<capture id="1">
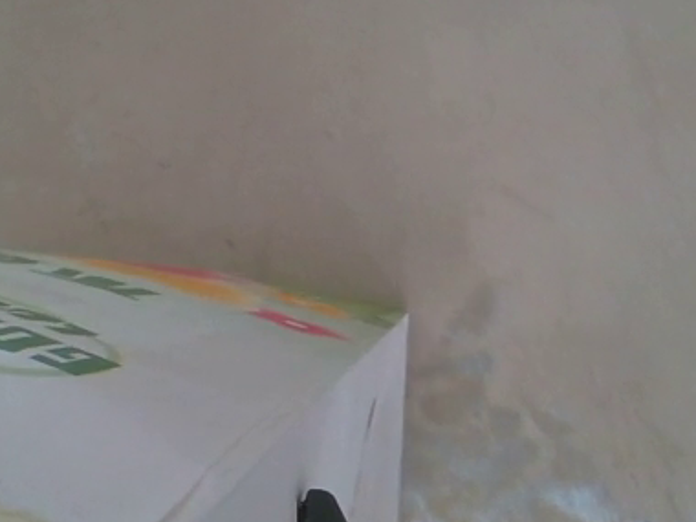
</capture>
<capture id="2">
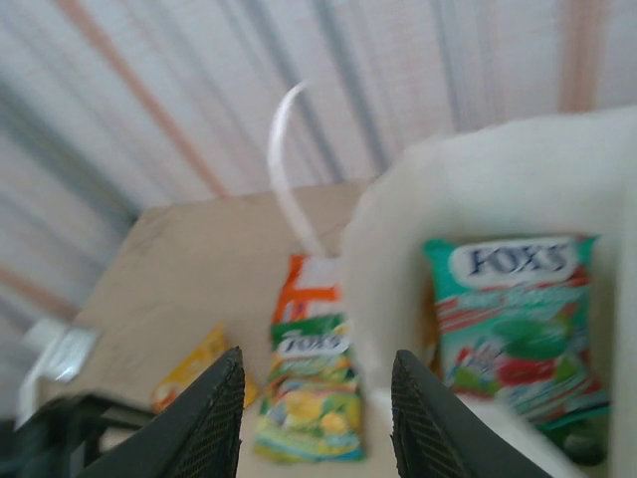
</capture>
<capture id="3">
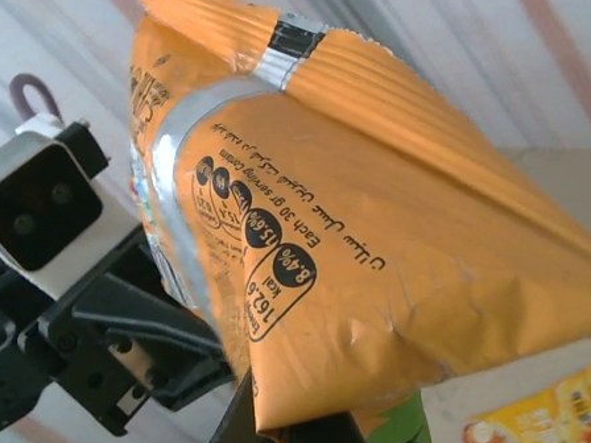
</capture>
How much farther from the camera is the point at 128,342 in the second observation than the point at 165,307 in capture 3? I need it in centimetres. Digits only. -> 47.4
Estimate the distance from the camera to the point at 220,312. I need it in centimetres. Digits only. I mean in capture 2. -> 62.1
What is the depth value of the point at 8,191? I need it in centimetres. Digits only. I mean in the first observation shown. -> 33.0
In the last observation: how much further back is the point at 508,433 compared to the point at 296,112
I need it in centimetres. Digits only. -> 39.5
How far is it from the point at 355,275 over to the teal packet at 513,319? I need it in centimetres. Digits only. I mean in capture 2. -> 13.6
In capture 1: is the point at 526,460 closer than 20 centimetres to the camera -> no
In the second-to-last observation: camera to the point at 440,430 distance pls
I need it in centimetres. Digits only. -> 6.4
